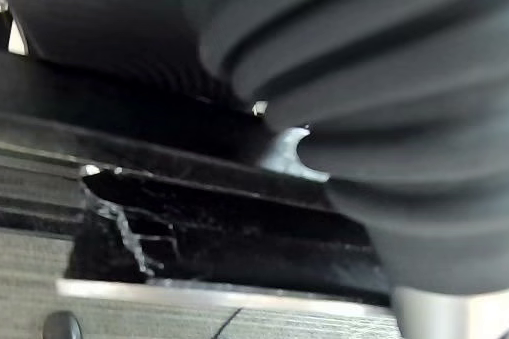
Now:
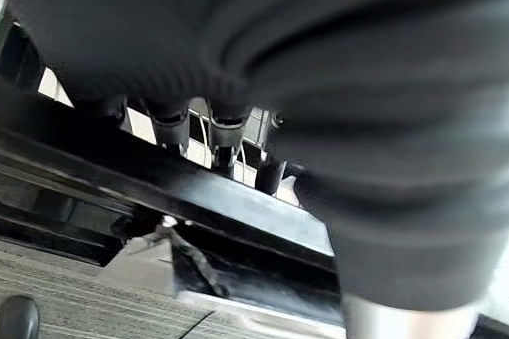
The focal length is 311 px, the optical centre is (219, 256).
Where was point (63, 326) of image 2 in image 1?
[105, 334]
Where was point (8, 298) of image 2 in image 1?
[49, 315]
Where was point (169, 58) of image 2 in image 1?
on the gripper
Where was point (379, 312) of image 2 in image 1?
on the gripper
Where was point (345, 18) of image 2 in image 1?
on the gripper
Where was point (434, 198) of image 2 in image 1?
on the gripper
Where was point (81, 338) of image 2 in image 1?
out of view
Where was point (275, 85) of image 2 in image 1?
on the gripper
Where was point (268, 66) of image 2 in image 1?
on the gripper
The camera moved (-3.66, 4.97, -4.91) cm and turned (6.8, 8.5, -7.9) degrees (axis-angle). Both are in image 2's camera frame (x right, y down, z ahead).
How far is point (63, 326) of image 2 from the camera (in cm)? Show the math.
In image 1: (105, 334)
Lens distortion: small
Corrected for the turn = (105, 334) rotated by (-6.8, -8.5, 7.9) degrees = (30, 360)
Shift in y = 360 - 326 = 34 px
Pixels from centre = 360 - 256 = 104 px
Depth = (focal length × move down - pixels from centre × move ahead) / shift = (311 × 4.97 - 104 × (-4.91)) / 34 = (1545.67 - (-510.64)) / 34 = 2056.31 / 34 = 60.5 cm
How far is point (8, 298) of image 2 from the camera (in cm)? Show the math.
In image 1: (49, 315)
Lens distortion: small
Corrected for the turn = (49, 315) rotated by (-6.8, -8.5, 7.9) degrees = (-33, 332)
Shift in x = -33 - 8 = -41 px
Pixels from centre = -33 - 219 = -252 px
Depth = (focal length × move right - pixels from centre × move ahead) / shift = (311 × (-3.66) - (-252) × (-4.91)) / (-41) = (-1138.26 - 1237.32) / (-41) = -2375.58 / (-41) = 57.9 cm
